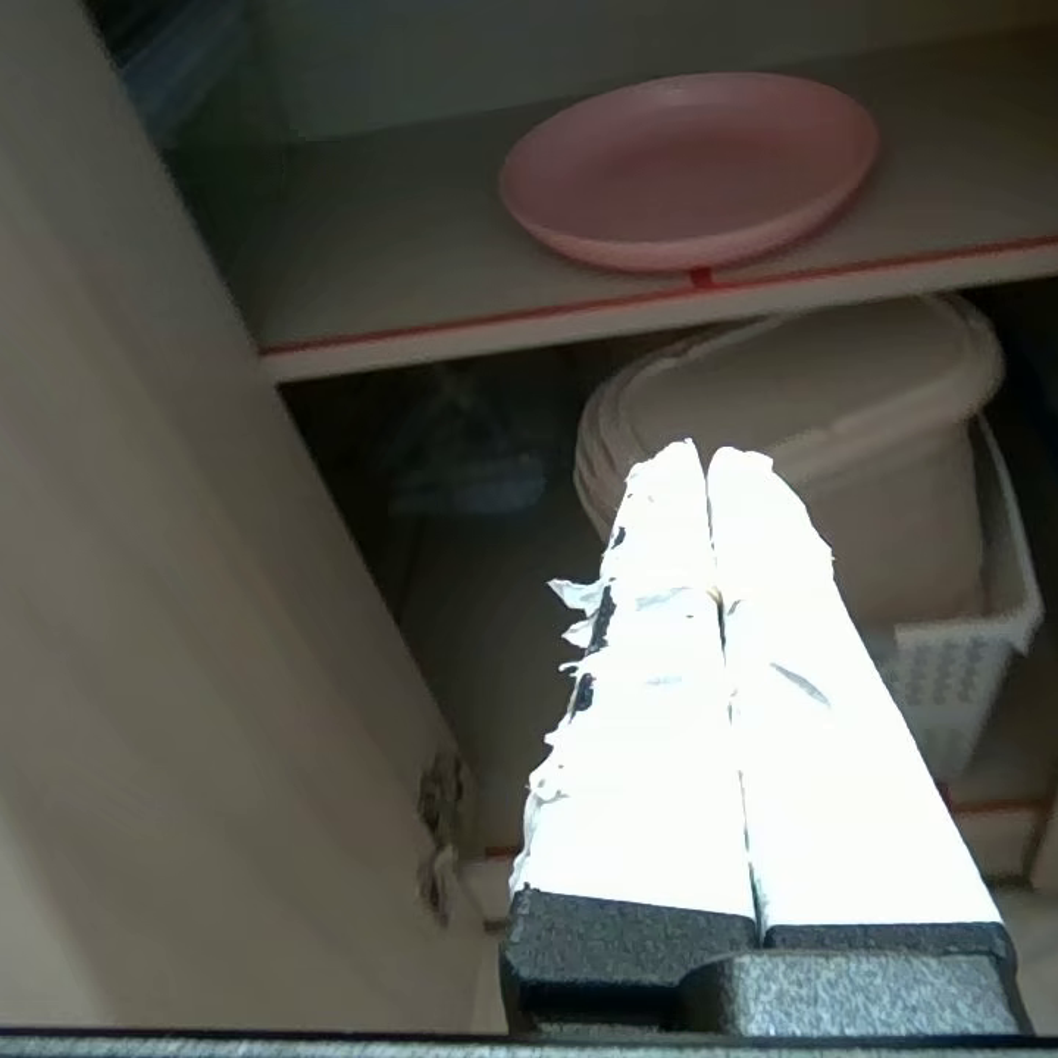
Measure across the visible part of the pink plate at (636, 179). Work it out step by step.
Physical span ≈ 19.6 cm
Endpoints: (503, 198), (876, 145)
Span in the image = sqrt((876 - 503)^2 + (198 - 145)^2) = 377 px
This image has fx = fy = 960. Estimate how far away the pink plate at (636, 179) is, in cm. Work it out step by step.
Distance from the camera = focal length * physical span / span in the image = 960 * 19.6 / 377 = 49.9 cm
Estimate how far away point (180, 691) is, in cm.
36.9
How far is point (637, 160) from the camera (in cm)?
55.6
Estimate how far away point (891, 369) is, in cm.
52.7
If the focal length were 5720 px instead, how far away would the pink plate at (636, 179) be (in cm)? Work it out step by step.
Distance from the camera = focal length * physical span / span in the image = 5720 * 19.6 / 377 = 297.4 cm
